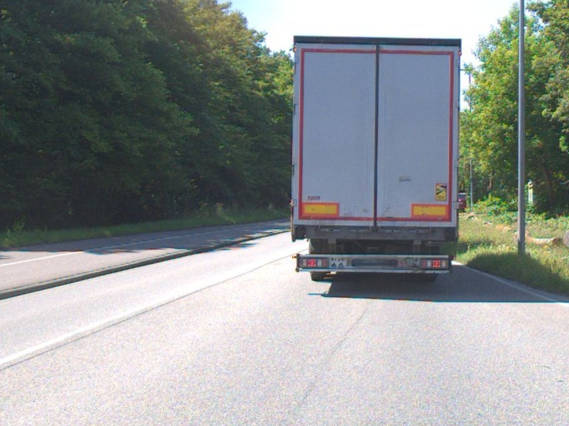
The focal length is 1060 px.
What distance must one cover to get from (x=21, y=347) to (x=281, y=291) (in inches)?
240

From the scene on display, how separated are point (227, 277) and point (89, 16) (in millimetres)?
23257

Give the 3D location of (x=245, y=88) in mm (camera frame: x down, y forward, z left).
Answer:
(-7755, 70305, 2498)

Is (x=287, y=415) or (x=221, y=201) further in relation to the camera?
(x=221, y=201)

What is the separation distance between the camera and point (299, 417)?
24.5 feet

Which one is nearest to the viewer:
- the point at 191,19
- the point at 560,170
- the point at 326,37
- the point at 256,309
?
the point at 256,309

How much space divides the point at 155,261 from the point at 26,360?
17.0 meters

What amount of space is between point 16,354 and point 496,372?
4694mm

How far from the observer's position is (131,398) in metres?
8.38

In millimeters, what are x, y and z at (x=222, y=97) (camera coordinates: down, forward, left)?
(-6793, 66468, 3787)

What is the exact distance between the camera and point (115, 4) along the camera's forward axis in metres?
44.6

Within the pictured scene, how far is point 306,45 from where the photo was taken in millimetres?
15696

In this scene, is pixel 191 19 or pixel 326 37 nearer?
pixel 326 37

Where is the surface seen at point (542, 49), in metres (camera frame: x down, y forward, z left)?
(-7.66, 51.06, -12.61)

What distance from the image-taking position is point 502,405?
765cm

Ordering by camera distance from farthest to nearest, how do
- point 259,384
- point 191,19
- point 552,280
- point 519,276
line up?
1. point 191,19
2. point 519,276
3. point 552,280
4. point 259,384

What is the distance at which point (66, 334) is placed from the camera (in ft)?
40.1

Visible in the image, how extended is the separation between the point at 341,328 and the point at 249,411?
15.4 ft

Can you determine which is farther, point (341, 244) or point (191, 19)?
point (191, 19)

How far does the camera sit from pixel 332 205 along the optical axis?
626 inches

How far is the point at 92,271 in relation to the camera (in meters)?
23.3

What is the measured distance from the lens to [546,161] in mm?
53683

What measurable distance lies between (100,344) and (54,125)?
30.1m
